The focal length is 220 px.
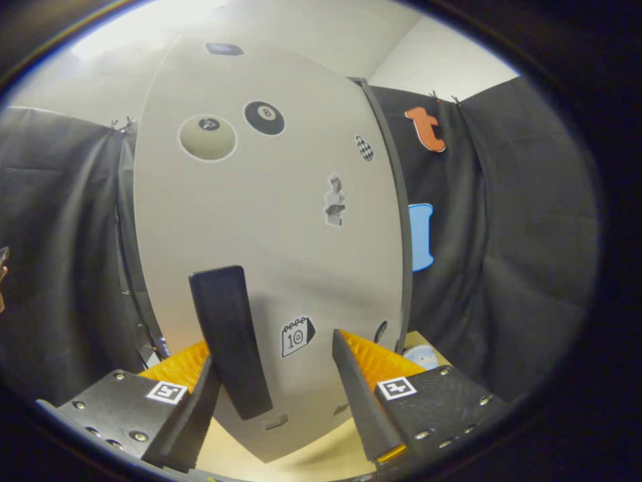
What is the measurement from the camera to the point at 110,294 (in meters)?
0.578

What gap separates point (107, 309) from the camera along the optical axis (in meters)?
0.542

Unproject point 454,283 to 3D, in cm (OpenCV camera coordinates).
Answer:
(71.2, 23.9, 98.2)

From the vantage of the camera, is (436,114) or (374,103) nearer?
(374,103)

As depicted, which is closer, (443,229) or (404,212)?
(404,212)

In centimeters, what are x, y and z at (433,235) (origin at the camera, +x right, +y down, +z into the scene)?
(52.9, -3.5, 93.7)

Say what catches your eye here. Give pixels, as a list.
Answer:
- dark sticker (224, 49)
- pale ball sticker (208, 137)
- black billiard ball sticker (264, 118)
- cabinet door (266, 221)
- wooden tabletop (279, 455)
- calendar sticker (297, 335)

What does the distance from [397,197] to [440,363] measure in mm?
719

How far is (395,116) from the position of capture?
2.706ft

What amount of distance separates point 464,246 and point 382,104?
867mm

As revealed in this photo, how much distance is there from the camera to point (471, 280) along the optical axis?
0.991m

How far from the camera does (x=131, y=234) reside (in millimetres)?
687

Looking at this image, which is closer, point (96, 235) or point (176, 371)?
point (176, 371)

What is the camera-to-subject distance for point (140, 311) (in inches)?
27.20

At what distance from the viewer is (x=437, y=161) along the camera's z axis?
2.923ft

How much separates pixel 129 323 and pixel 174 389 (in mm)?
1054

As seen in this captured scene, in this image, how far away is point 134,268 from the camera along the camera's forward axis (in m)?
0.690

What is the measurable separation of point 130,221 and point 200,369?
98.6cm
